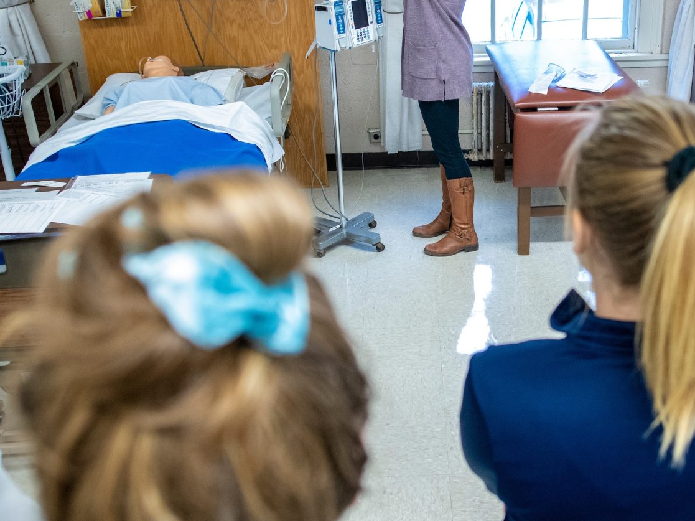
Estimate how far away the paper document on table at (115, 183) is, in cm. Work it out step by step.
Edges: (69, 188), (152, 183)
Physical size ≈ 25.1 cm
Apparent size = √((152 - 69)² + (188 - 183)²) = 83 px
Focal length ≈ 860 px
Depth = focal length · physical size / apparent size = 860 · 25.1 / 83 = 260.1 cm
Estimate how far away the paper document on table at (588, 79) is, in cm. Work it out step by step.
Edges: (554, 84), (622, 77)
Physical size ≈ 29.8 cm
Apparent size = √((622 - 554)² + (84 - 77)²) = 68 px
Depth = focal length · physical size / apparent size = 860 · 29.8 / 68 = 376.9 cm
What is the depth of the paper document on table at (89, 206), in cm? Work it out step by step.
Edges: (59, 193), (120, 201)
Physical size ≈ 17.4 cm
Apparent size = √((120 - 59)² + (201 - 193)²) = 62 px
Depth = focal length · physical size / apparent size = 860 · 17.4 / 62 = 241.4 cm
